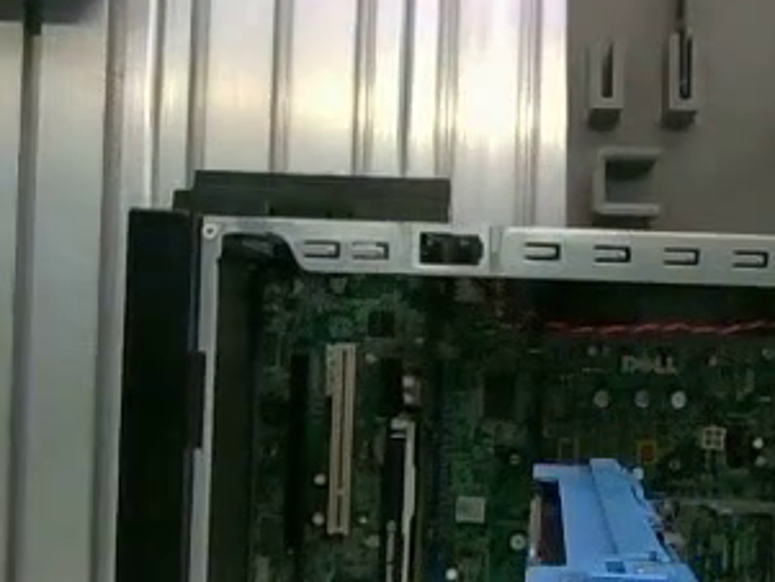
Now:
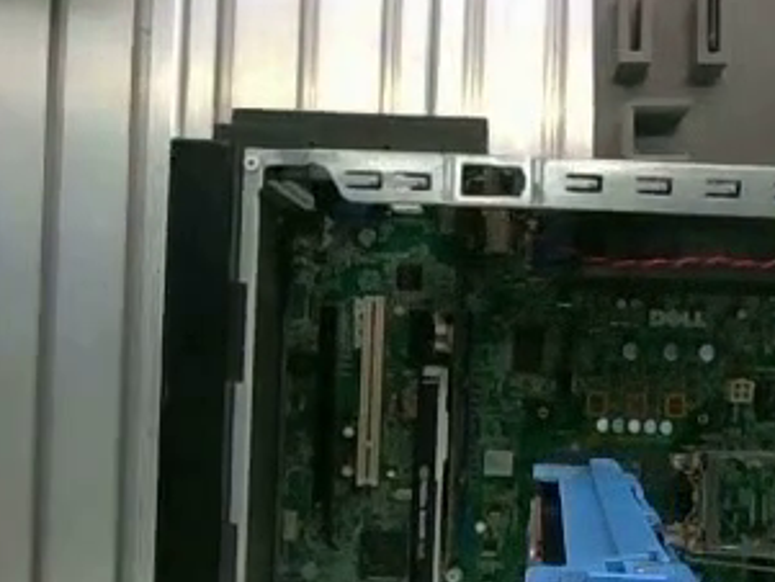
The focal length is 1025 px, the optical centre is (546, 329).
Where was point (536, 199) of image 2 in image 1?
[494, 268]
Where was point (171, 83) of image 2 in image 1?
[144, 126]
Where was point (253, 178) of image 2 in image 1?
[211, 247]
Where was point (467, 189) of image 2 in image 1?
[425, 257]
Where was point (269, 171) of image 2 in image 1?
[228, 237]
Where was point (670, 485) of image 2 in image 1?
hidden
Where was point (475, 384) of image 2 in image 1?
[447, 432]
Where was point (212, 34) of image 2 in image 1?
[184, 79]
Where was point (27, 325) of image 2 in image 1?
out of view
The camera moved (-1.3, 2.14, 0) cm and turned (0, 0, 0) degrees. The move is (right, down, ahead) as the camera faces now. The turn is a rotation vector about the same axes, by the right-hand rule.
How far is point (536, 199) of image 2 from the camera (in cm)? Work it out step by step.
In image 1: (494, 268)
Lens distortion: small
Without the rotation = (494, 268) rotated by (0, 0, 0) degrees = (494, 268)
Disparity in y = 268 - 199 = 69 px
Pixels from centre = 268 - 329 = -61 px
Depth = (focal length * move down - pixels from centre * move ahead) / disparity = (1025 * 2.14 - (-61) * 0) / 69 = (2193.5 - 0) / 69 = 2193.5 / 69 = 31.8 cm
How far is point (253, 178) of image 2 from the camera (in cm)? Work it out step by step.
In image 1: (211, 247)
Lens distortion: small
Without the rotation = (211, 247) rotated by (0, 0, 0) degrees = (211, 247)
Disparity in y = 247 - 178 = 69 px
Pixels from centre = 247 - 329 = -82 px
Depth = (focal length * move down - pixels from centre * move ahead) / disparity = (1025 * 2.14 - (-82) * 0) / 69 = (2193.5 - 0) / 69 = 2193.5 / 69 = 31.8 cm
